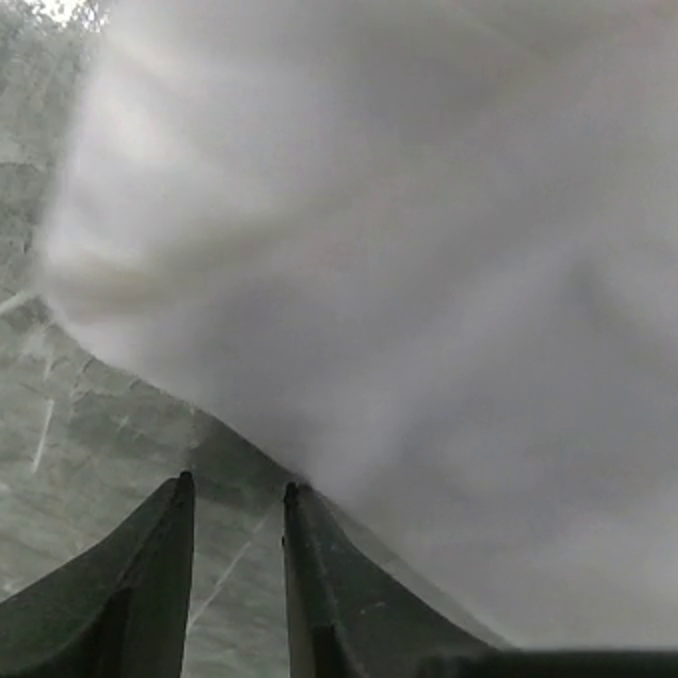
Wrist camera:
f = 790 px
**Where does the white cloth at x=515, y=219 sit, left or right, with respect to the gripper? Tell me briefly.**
Horizontally, the white cloth at x=515, y=219 is offset from the gripper to the right.

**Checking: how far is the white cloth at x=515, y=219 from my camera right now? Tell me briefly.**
Measured from the camera, the white cloth at x=515, y=219 is 11.5 centimeters away.

